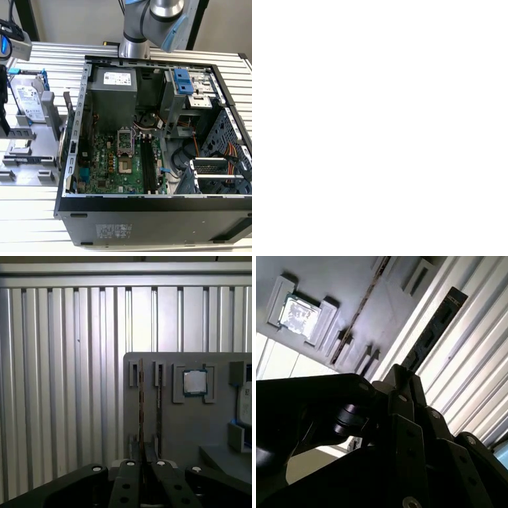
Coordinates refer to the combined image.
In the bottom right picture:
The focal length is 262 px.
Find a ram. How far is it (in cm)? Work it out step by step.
Location: (434, 326)
Endpoints: (408, 369), (460, 291)
Apparent size = √((460 − 408)² + (369 − 291)²) = 94 px
Physical size ≈ 5.1 cm
Depth = focal length × physical size / apparent size = 262 × 5.1 / 94 = 14.2 cm
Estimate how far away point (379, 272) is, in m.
0.257
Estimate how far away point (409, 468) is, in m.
0.074
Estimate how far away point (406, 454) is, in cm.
7.9
